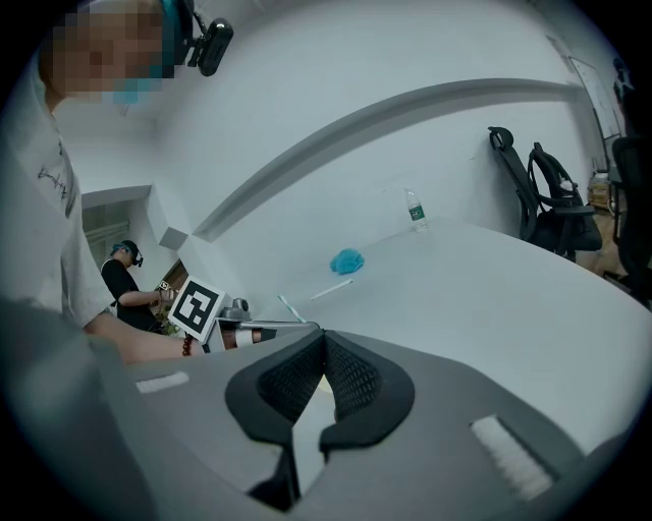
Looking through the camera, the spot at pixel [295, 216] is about 41.3 in away.
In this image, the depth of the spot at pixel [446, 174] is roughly 30.4 in.
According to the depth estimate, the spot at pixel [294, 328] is 7.2 in from the camera.
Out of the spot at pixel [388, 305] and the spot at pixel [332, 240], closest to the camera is the spot at pixel [388, 305].
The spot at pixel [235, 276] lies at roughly 53.1 in from the camera.
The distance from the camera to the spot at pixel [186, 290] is 5.9 in.
